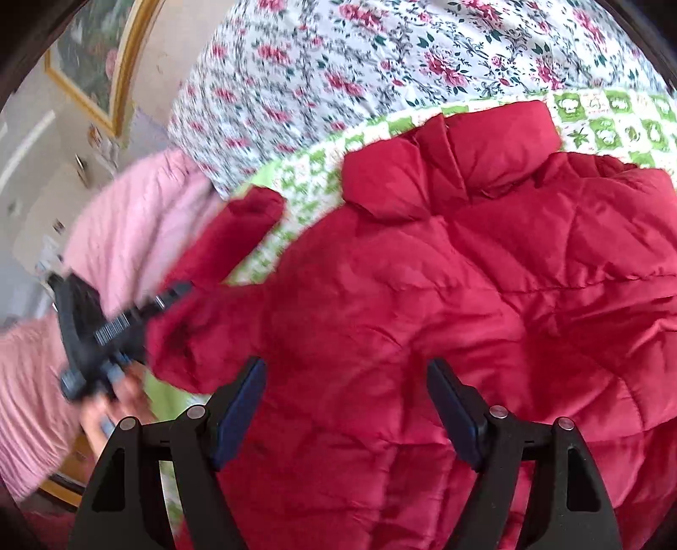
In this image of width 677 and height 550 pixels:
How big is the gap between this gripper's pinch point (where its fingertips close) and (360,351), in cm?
4.6

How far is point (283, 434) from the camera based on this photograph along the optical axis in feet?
0.641

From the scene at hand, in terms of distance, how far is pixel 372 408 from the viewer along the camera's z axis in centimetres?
15.2

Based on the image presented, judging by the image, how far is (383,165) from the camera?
263 millimetres

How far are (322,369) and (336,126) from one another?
1.258 feet

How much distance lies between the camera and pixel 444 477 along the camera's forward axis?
4.42 inches

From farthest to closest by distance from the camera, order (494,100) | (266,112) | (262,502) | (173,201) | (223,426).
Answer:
1. (173,201)
2. (266,112)
3. (494,100)
4. (262,502)
5. (223,426)

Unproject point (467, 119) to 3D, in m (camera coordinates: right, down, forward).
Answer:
(0.125, -0.170, 0.197)

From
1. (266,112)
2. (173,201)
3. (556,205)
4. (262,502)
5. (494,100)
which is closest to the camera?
(556,205)

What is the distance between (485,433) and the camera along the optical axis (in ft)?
0.205

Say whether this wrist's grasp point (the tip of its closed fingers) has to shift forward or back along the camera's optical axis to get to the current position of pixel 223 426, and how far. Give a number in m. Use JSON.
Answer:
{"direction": "back", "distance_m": 0.062}

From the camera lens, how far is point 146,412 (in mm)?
172

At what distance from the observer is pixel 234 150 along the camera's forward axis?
479mm

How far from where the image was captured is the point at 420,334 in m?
0.161

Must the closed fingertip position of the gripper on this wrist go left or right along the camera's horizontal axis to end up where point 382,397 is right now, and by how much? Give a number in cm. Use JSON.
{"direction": "right", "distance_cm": 2.4}

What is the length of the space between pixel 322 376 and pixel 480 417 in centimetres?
13.0

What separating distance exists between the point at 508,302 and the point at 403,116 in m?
0.294

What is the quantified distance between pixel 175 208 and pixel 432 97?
2.145ft

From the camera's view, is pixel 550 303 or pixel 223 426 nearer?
pixel 223 426

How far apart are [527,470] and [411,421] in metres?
0.080

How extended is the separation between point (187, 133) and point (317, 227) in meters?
0.474

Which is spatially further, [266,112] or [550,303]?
[266,112]

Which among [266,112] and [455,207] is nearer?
[455,207]

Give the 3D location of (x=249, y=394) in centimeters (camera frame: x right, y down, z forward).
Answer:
(-3.6, 4.1, 9.0)

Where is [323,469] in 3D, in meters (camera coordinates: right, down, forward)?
(-0.014, 0.133, 0.157)

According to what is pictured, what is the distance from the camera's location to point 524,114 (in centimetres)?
16.0

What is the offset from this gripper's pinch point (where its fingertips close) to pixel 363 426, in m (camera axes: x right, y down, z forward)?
(0.012, 0.053, 0.024)
